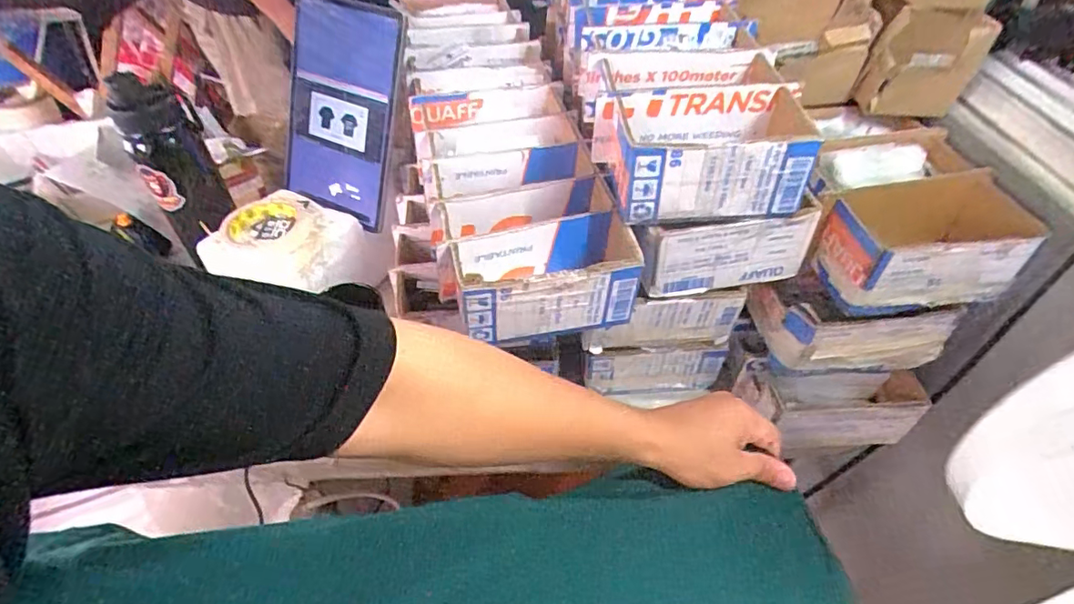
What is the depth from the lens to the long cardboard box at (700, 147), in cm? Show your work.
Edges: (604, 155), (822, 144)
Real size across the line of sight ≈ 19.2 cm
Apparent size = √((822 - 604)² + (155 - 144)²) = 218 px
Focal length ≈ 550 px
Depth = focal length · real size / apparent size = 550 · 19.2 / 218 = 48.4 cm
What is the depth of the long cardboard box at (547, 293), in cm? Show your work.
Edges: (456, 300), (643, 261)
Real size across the line of sight ≈ 16.6 cm
Apparent size = √((643 - 456)² + (300 - 261)²) = 191 px
Depth = focal length · real size / apparent size = 550 · 16.6 / 191 = 47.8 cm
